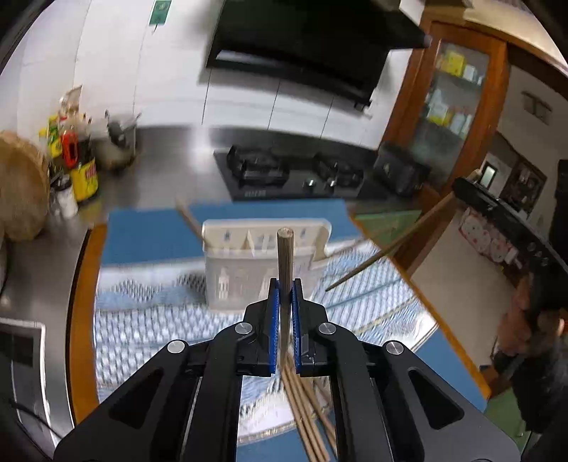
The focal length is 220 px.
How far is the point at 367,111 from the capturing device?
3.815 ft

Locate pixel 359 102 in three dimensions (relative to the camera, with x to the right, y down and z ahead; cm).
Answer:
(40.5, -71.1, 102.6)

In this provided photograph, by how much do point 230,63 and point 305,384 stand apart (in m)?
1.022

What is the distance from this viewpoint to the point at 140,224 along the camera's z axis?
420mm

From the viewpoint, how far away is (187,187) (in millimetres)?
641

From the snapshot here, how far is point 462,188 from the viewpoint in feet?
0.438

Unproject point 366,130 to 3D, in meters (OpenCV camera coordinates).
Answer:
(0.517, -0.646, 1.254)

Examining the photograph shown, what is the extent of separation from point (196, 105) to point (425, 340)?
3.725ft

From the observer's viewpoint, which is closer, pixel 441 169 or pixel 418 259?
pixel 441 169

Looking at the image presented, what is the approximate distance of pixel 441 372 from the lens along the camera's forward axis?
30.3cm

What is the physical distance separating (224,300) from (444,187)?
4.400 ft

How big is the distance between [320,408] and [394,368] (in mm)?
283

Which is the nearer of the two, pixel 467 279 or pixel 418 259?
pixel 418 259

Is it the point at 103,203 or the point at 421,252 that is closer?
the point at 103,203

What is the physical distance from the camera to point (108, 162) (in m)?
0.562

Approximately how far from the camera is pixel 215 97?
0.800 metres

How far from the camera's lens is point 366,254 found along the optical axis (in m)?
0.550
